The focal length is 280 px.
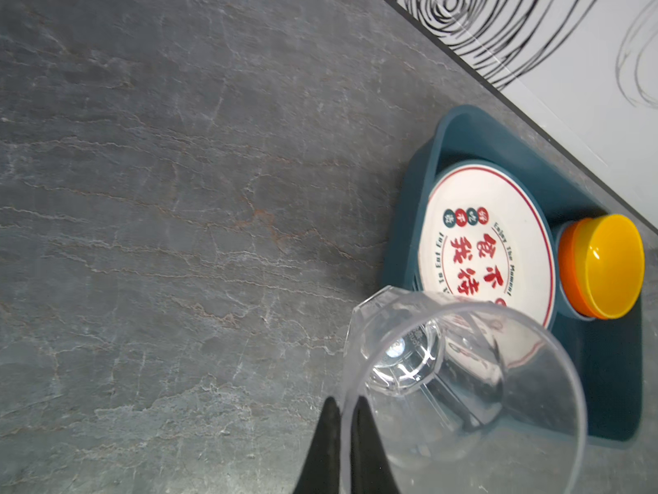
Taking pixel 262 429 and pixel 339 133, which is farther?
pixel 339 133

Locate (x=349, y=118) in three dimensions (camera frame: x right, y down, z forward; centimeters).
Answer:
(2.2, -12.4, 28.7)

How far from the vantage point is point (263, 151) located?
9.86 inches

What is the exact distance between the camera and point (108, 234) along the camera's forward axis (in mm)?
203

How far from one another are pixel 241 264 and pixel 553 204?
0.37 meters

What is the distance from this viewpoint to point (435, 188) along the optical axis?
25.9cm

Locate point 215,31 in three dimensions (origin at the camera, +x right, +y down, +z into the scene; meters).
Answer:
(-0.098, -0.176, 0.251)

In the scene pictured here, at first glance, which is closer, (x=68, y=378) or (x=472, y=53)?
(x=68, y=378)

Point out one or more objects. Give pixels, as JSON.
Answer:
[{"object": "clear cup", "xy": [446, 363]}]

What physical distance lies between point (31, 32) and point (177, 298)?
0.20 meters

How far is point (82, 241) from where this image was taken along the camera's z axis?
0.20 meters

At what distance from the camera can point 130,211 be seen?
210mm

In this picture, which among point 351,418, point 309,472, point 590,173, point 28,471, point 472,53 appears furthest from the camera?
point 590,173

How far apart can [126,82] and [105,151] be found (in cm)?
5.4

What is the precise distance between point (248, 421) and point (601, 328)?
444mm

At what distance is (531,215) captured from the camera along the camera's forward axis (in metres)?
0.31

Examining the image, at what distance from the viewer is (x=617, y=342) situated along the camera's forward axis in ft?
1.06

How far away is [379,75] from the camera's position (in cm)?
31.0
